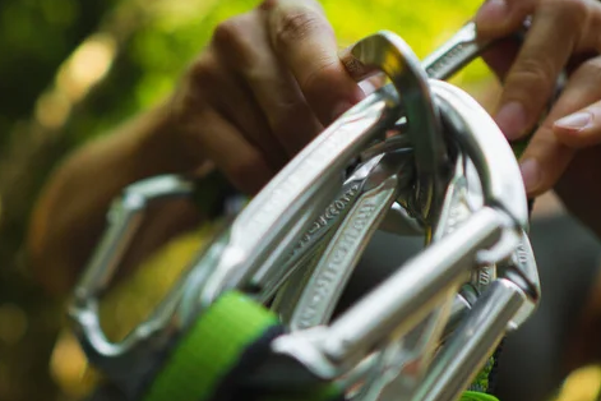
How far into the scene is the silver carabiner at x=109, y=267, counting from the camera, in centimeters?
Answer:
41.6 centimeters
